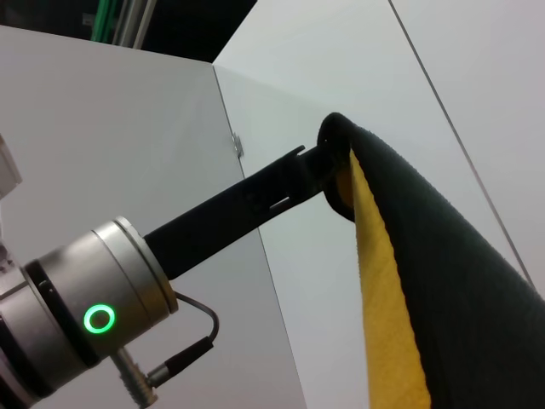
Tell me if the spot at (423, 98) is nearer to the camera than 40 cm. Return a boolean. False
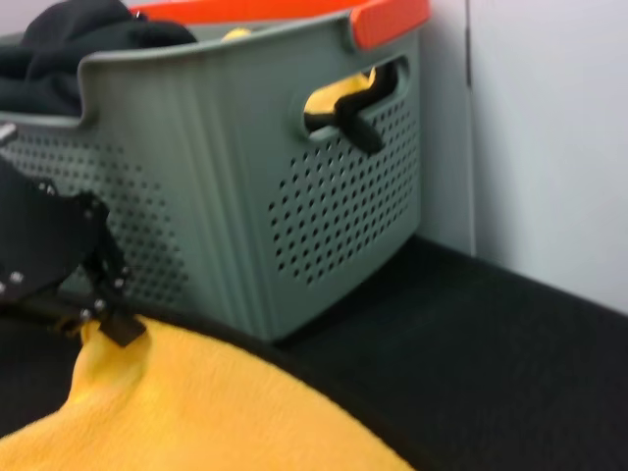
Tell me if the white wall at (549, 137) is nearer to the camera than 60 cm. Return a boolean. True
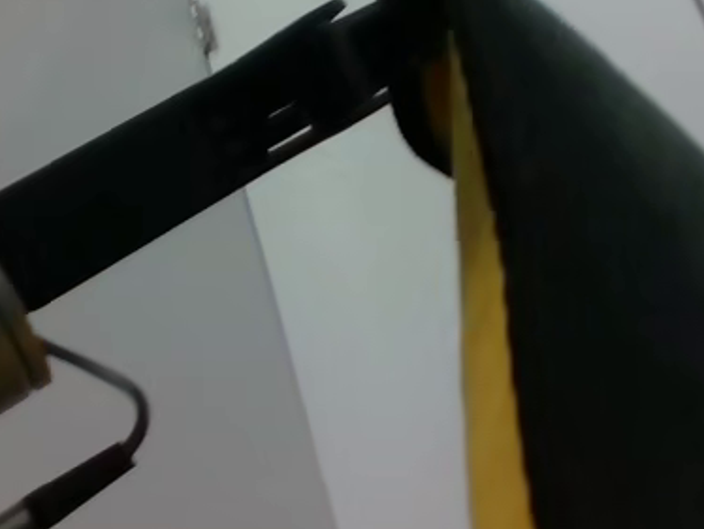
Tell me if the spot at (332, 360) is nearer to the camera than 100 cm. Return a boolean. True
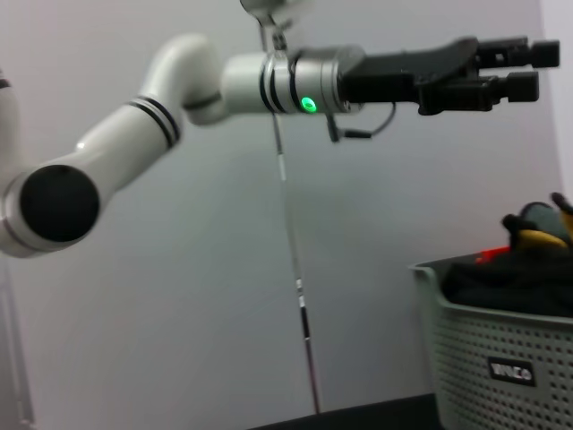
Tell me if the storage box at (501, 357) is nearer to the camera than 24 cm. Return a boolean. False
